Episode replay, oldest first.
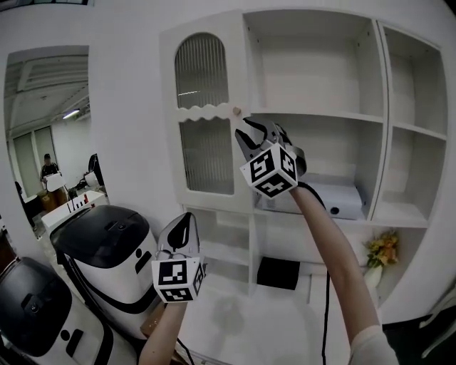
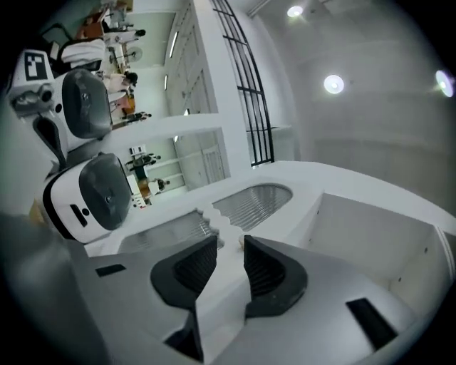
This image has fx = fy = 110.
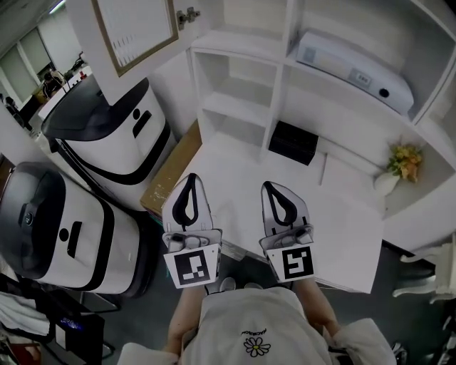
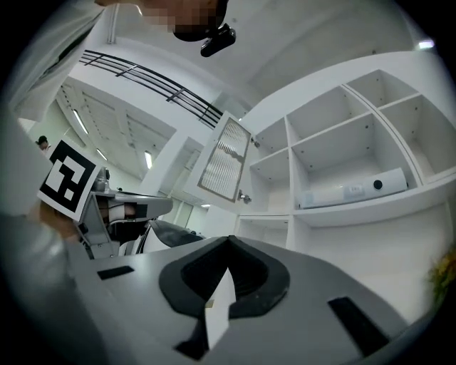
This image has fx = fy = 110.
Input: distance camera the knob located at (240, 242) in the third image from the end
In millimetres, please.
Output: Measured from the camera, the knob located at (240, 242) in the third image from the end is 167 millimeters away.
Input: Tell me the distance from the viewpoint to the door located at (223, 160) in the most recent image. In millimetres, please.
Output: Relative to the camera, the door located at (223, 160) in the most recent image sits at a depth of 573 millimeters.
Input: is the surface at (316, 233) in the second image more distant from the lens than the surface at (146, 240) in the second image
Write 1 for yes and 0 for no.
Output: 1
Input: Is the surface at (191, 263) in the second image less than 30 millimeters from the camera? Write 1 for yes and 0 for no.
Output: 0
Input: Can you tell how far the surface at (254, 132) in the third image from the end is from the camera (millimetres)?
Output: The surface at (254, 132) in the third image from the end sits 2067 millimeters from the camera.
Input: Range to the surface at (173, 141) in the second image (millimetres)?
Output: The surface at (173, 141) in the second image is at a depth of 5517 millimeters.
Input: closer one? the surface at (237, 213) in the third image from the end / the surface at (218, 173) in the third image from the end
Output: Depth-wise, of the surface at (237, 213) in the third image from the end and the surface at (218, 173) in the third image from the end, the nearer is the surface at (237, 213) in the third image from the end.
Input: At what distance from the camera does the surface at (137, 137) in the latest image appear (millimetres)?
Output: The surface at (137, 137) in the latest image lies at roughly 2276 millimeters from the camera.
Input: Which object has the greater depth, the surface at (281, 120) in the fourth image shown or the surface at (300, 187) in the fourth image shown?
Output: For the surface at (281, 120) in the fourth image shown versus the surface at (300, 187) in the fourth image shown, the deeper object is the surface at (281, 120) in the fourth image shown.
